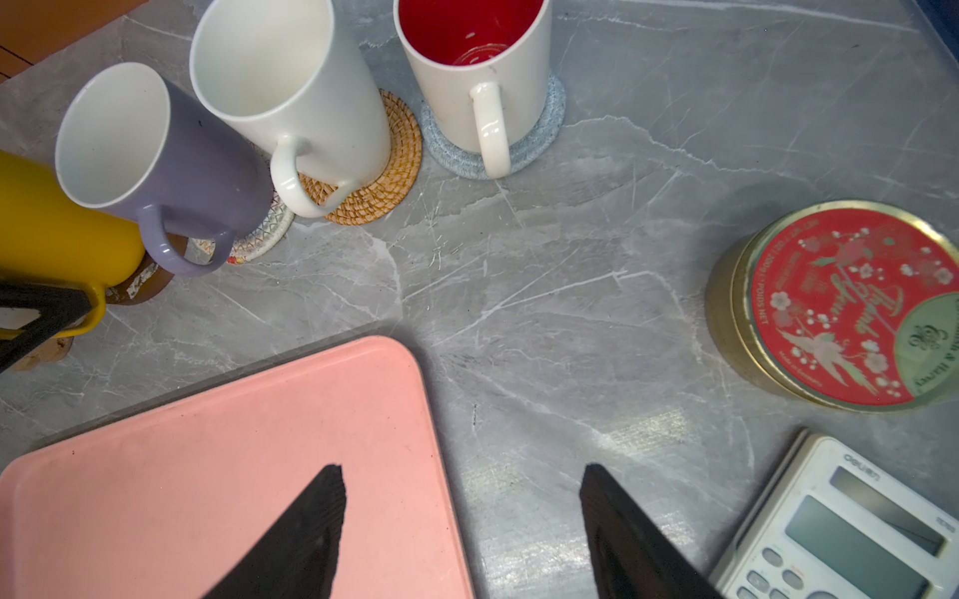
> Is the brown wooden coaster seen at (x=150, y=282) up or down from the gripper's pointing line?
down
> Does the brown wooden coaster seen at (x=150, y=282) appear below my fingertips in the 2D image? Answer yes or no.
No.
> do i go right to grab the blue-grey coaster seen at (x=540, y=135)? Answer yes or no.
Yes.
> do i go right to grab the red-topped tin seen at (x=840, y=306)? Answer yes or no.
Yes.
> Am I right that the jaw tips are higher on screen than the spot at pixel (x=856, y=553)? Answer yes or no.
Yes.
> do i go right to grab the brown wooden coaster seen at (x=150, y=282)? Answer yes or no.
No.
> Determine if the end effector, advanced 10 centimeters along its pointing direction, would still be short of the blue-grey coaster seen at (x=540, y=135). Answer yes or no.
Yes.
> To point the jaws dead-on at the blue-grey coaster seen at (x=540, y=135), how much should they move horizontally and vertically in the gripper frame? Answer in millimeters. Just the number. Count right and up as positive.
(54, 72)
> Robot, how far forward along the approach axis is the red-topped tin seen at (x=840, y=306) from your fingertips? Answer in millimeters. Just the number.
80
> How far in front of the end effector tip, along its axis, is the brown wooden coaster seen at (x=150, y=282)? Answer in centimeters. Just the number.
19.6
